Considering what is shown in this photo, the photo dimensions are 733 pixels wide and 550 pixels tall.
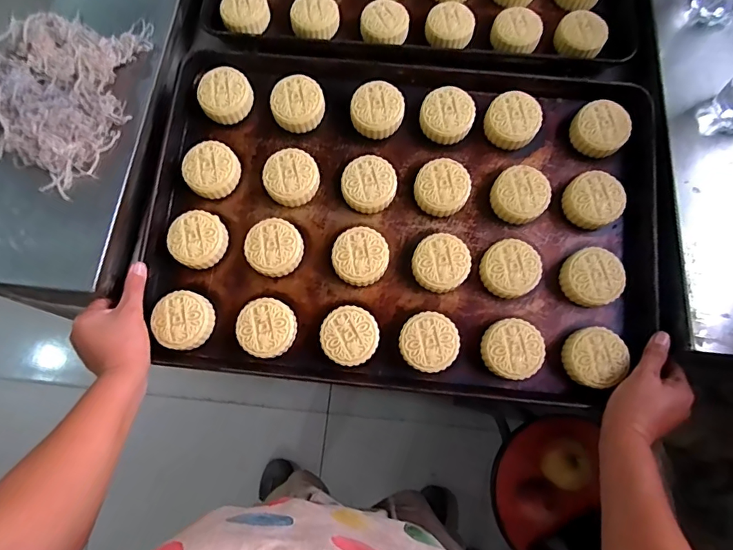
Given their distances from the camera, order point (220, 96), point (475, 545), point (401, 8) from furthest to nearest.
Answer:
point (475, 545) → point (401, 8) → point (220, 96)

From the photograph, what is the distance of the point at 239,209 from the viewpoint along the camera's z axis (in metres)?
0.567

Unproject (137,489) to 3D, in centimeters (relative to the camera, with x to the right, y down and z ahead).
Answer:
(-61.2, 57.2, 120.4)

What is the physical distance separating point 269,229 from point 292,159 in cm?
9.2

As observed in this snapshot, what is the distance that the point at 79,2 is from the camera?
2.272 feet

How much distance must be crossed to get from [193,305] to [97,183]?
194 mm

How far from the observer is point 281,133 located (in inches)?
23.06

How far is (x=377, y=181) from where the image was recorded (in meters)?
0.541

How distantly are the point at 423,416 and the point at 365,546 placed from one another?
38.68 inches

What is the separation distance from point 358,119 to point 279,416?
101.2 centimetres

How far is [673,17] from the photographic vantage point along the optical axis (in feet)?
2.039

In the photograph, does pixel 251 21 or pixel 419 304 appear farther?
pixel 251 21

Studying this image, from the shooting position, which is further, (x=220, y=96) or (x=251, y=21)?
(x=251, y=21)

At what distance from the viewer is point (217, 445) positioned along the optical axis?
1.289 m

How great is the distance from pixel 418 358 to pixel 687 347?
11.15 inches

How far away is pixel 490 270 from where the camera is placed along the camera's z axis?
0.521 m

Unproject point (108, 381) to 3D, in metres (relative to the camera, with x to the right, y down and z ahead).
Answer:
(-0.259, 0.107, 0.453)

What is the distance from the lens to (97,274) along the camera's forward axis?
0.507m

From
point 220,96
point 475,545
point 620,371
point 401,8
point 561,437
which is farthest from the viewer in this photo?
point 475,545

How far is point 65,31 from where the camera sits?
0.541 metres

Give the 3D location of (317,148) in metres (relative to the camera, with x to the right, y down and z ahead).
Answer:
(-0.063, -0.162, 0.581)

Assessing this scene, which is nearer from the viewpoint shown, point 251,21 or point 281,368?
point 281,368

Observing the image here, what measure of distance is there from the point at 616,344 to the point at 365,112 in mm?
396
